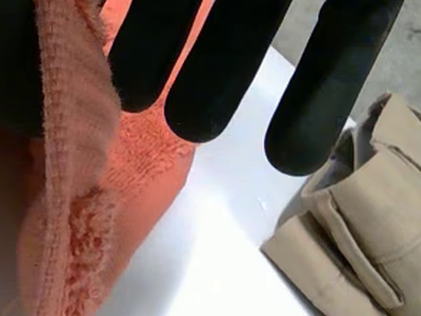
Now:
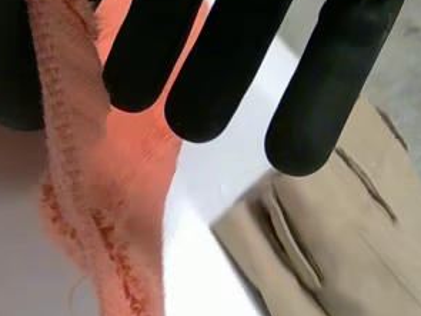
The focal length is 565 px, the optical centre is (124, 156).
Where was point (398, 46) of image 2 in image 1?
[403, 48]
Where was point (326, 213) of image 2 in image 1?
[398, 218]
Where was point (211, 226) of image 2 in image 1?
[261, 247]
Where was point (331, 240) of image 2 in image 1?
[409, 249]
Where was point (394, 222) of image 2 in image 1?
out of view
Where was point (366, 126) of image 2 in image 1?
[404, 125]
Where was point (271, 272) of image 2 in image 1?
[341, 293]
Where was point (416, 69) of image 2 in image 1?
out of view
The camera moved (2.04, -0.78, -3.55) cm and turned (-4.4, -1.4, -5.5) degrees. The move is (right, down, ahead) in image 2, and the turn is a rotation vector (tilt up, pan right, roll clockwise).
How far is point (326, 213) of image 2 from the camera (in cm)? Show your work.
Same point in image 1: (398, 218)
Lens distortion: small
With the camera's turn undone = (398, 218) rotated by (4.4, 1.4, 5.5) degrees = (408, 202)
Disparity in x = 408 - 326 = 82 px
Pixels from centre = 408 - 124 = 284 px
Depth = (focal length × move right - pixels from centre × move ahead) / disparity = (565 × 2.04 - 284 × (-3.55)) / 82 = (1152.6 - (-1008.2)) / 82 = 2160.8 / 82 = 26.4 cm
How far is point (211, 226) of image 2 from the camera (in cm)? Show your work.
Same point in image 1: (261, 247)
Lens distortion: small
With the camera's turn undone = (261, 247) rotated by (4.4, 1.4, 5.5) degrees = (267, 217)
Disparity in x = 267 - 211 = 56 px
Pixels from centre = 267 - 124 = 143 px
Depth = (focal length × move right - pixels from centre × move ahead) / disparity = (565 × 2.04 - 143 × (-3.55)) / 56 = (1152.6 - (-507.65)) / 56 = 1660.25 / 56 = 29.6 cm
